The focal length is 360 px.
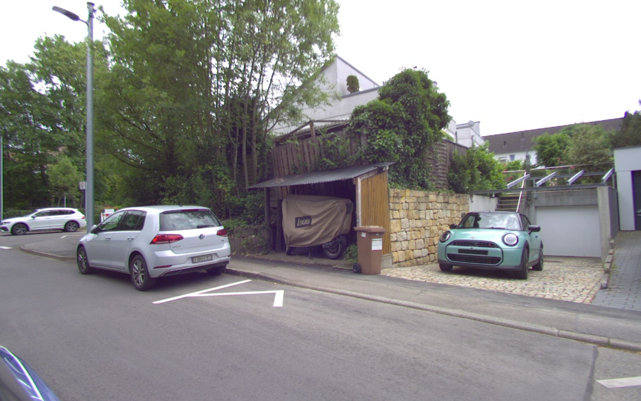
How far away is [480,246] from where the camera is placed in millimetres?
7094

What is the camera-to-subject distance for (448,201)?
36.5 ft

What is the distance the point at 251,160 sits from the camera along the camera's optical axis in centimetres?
1209

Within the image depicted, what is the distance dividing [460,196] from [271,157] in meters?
6.28

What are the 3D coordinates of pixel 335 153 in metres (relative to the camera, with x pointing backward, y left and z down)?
(-9.61, -0.38, -1.23)

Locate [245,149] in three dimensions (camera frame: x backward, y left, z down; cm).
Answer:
(-1141, 242, -160)

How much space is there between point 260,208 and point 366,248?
450 centimetres

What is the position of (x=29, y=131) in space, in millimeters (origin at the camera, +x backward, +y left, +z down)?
(-31800, 26774, -6133)

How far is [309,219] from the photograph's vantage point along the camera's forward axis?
27.8 ft

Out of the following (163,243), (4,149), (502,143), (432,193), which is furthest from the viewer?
(502,143)

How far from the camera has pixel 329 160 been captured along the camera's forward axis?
973 centimetres

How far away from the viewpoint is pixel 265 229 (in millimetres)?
9880

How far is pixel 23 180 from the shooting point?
32.1 m

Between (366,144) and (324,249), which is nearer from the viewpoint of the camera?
(324,249)

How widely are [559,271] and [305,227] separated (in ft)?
20.1

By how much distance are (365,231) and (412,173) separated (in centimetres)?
373

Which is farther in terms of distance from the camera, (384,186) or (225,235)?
(384,186)

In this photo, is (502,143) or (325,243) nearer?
(325,243)

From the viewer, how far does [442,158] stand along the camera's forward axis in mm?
11587

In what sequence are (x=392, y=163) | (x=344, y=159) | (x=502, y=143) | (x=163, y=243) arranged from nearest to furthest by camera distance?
(x=163, y=243) < (x=392, y=163) < (x=344, y=159) < (x=502, y=143)

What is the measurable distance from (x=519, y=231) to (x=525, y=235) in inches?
8.8

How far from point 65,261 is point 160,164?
236 inches

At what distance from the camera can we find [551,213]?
16.0 m
